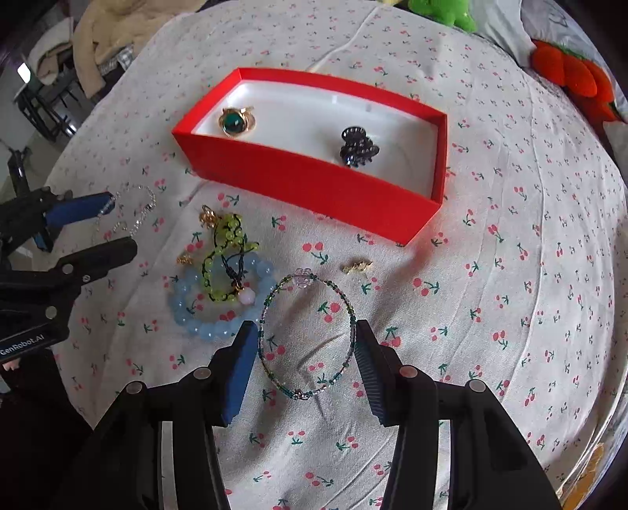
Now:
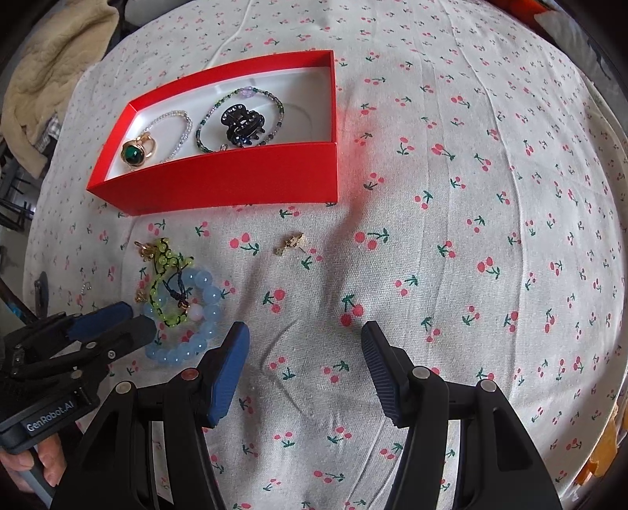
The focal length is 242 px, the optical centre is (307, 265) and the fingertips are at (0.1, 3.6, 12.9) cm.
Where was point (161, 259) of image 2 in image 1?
[228, 233]
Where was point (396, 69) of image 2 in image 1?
[479, 144]
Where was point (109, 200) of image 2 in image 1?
[187, 153]
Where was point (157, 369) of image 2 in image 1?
[182, 337]
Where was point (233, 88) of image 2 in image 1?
[349, 105]
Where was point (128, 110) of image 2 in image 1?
[234, 75]
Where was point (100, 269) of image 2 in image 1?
[144, 215]
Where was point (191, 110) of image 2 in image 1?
[302, 106]
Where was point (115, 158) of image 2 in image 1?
[208, 116]
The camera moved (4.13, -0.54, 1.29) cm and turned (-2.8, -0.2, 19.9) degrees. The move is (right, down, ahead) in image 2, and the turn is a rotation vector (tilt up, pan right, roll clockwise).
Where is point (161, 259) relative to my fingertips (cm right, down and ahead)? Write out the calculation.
Same point in image 1: (228, 233)
Lens distortion: too large to triangulate
Estimated depth ≈ 15.2 cm
Right of the camera ≈ -10.5 cm
Down from the camera ≈ -0.4 cm
Offset = (right, down, depth) - fingertips = (-10.5, -0.4, 15.2) - (0.1, 3.6, 12.9) = (-10.6, -4.0, 2.3) cm
If I closed now, would that point be between the fingertips? no
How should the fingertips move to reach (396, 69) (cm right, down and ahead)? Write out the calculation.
Same point in image 1: (479, 144)
Lens distortion: too large to triangulate
Estimated depth ≈ 15.7 cm
Right of the camera ≈ 8.2 cm
Down from the camera ≈ -18.1 cm
Offset = (right, down, depth) - fingertips = (8.2, -18.1, 15.7) - (0.1, 3.6, 12.9) = (8.1, -21.7, 2.8) cm
If I closed now, would that point be between the fingertips? no
